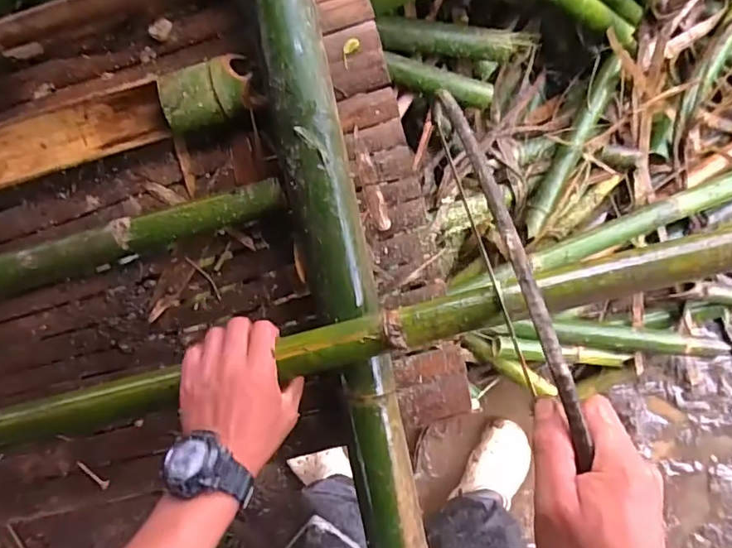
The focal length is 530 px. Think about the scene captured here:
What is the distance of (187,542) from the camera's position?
359mm

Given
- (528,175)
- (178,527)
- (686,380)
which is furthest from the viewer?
(686,380)

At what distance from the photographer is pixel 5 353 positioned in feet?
1.877

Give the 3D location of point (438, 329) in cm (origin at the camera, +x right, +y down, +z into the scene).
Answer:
(6.0, 4.8, 45.1)

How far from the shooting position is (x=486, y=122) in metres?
0.986

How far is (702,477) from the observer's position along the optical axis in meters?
1.137

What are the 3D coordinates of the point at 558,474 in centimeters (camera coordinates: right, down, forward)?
(11.0, 11.7, 31.1)

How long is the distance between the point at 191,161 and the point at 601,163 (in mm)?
760

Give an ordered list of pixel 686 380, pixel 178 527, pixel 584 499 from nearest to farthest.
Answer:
pixel 584 499, pixel 178 527, pixel 686 380

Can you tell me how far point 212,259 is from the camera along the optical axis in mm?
558

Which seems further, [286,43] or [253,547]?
[253,547]

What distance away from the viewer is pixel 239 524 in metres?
1.115

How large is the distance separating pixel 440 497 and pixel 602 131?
2.585ft

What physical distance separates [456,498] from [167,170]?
2.867 ft

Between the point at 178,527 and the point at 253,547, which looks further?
the point at 253,547

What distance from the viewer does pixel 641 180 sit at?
101.1cm

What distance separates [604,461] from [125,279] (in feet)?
1.568

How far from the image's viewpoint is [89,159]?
1.742ft

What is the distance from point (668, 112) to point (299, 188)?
0.804 metres

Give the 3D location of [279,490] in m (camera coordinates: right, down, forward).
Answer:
(-0.191, 0.476, 1.130)

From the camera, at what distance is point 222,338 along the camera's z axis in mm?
459

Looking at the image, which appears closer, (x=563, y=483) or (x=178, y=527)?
(x=563, y=483)

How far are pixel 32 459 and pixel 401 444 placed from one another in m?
0.402
